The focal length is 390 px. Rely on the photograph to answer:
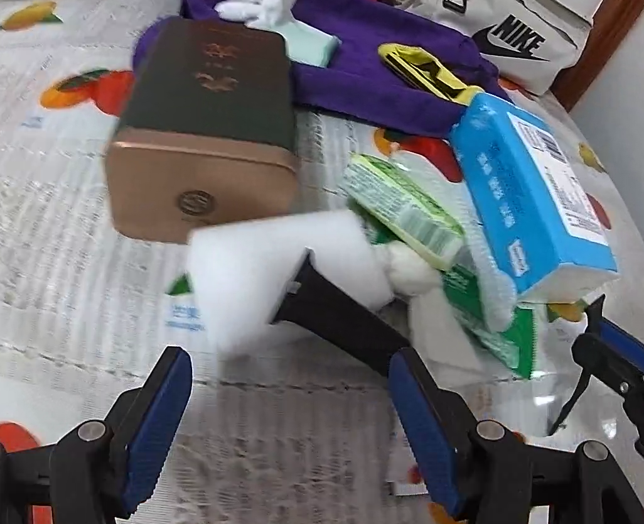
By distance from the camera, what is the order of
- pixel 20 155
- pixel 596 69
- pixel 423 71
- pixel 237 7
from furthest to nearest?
pixel 596 69 > pixel 423 71 > pixel 237 7 > pixel 20 155

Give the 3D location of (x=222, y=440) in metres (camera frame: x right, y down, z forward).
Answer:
(-0.039, 0.073, 0.142)

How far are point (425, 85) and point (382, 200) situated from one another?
0.188 meters

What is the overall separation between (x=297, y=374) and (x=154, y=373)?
8.2 cm

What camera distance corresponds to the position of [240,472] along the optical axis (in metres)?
0.137

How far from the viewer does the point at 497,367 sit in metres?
0.207

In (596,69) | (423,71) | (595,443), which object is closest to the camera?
(595,443)

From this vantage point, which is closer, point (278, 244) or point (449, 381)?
point (278, 244)

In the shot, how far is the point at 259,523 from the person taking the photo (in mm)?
128

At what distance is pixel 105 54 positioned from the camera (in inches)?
9.35

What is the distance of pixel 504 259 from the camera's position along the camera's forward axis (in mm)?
247

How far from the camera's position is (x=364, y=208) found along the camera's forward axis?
20.7 centimetres

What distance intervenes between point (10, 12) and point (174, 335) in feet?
1.297

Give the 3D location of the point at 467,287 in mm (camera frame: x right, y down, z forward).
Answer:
(87, 15, 219)

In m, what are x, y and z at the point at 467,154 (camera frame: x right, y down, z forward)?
(0.119, -0.085, 0.289)

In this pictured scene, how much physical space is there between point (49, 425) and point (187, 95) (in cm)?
15.1

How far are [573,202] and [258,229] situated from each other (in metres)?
0.224

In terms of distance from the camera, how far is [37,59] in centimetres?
21.4

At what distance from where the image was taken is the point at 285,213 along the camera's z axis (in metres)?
0.174

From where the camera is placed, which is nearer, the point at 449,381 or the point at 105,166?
the point at 105,166

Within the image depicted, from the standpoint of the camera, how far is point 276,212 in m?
0.172

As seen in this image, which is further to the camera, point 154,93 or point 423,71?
point 423,71

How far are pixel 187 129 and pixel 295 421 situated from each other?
0.130m
